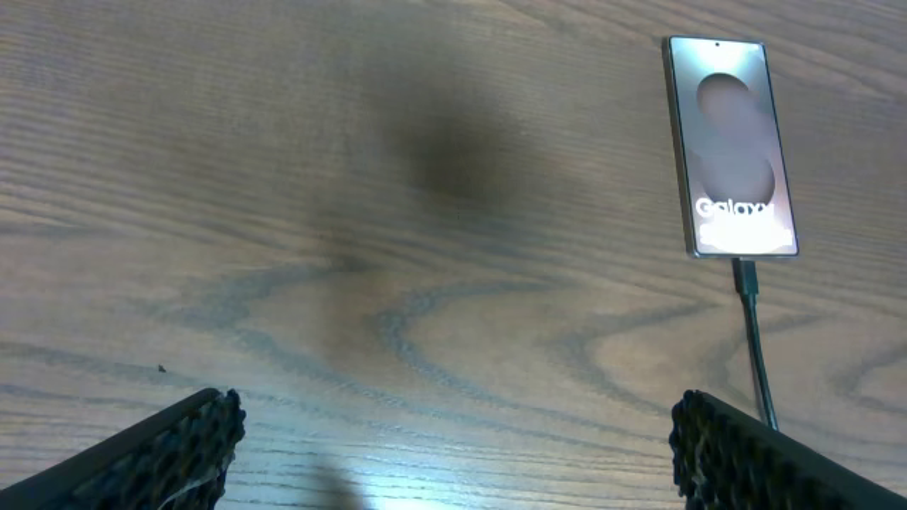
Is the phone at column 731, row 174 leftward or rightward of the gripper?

Right

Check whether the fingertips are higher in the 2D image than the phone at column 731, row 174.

No

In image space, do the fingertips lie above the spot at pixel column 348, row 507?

Yes

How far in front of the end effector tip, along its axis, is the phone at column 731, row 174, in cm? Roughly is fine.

23 cm

